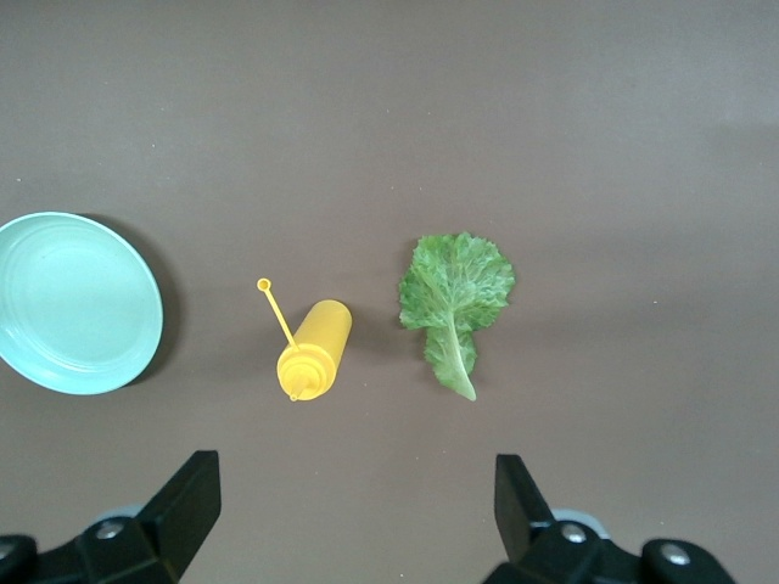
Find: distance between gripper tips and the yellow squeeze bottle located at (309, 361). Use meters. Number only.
0.205
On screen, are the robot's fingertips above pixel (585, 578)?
yes
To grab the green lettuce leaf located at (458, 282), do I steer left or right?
right
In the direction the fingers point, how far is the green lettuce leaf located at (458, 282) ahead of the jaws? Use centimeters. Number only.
32.5
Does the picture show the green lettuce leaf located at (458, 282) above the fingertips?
yes
